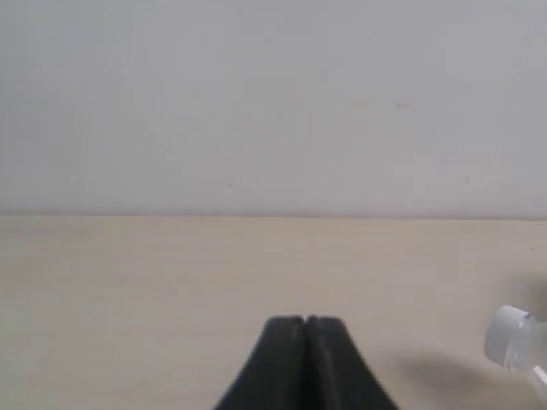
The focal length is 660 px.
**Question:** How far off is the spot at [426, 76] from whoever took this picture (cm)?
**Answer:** Roughly 63.2 cm.

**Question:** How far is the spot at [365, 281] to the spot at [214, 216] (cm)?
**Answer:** Roughly 19.7 cm.

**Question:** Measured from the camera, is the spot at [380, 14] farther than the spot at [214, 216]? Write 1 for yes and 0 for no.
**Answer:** 0

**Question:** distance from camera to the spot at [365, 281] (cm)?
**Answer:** Roughly 58.7 cm.

